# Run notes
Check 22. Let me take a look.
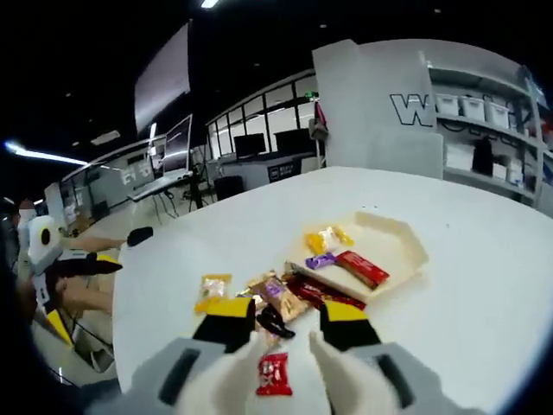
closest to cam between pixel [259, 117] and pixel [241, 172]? pixel [241, 172]
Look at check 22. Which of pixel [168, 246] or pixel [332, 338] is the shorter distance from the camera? pixel [332, 338]
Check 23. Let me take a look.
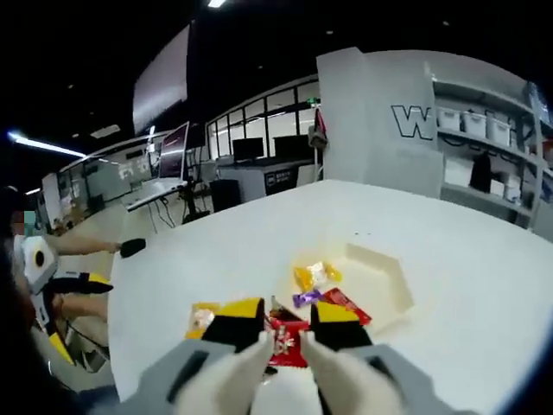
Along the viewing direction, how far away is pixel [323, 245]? 414 millimetres
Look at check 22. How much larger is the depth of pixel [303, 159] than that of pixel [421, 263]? 2264 millimetres
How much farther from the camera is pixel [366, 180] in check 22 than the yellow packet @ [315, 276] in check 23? 438 millimetres
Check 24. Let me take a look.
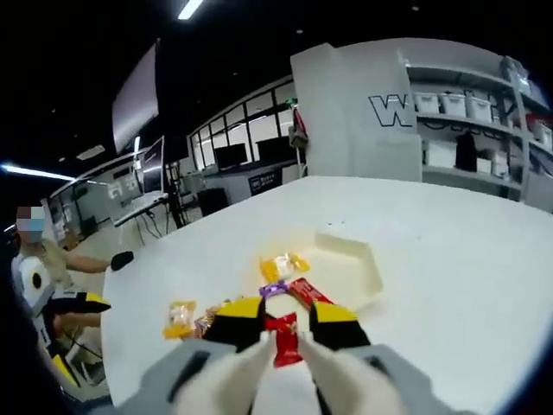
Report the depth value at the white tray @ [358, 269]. 272 millimetres
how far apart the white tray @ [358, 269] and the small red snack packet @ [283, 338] 213 millimetres
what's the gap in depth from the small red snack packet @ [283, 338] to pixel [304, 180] 944 millimetres
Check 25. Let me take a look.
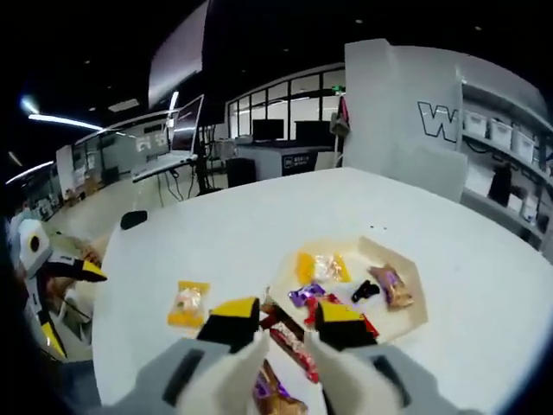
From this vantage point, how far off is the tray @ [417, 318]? 149 millimetres
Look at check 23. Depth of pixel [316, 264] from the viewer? 304 millimetres
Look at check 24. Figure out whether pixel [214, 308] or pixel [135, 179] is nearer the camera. pixel [214, 308]
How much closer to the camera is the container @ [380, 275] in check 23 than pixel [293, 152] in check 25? 1828 millimetres
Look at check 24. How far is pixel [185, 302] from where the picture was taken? 239 millimetres
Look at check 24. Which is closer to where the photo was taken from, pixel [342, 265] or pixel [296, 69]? pixel [342, 265]
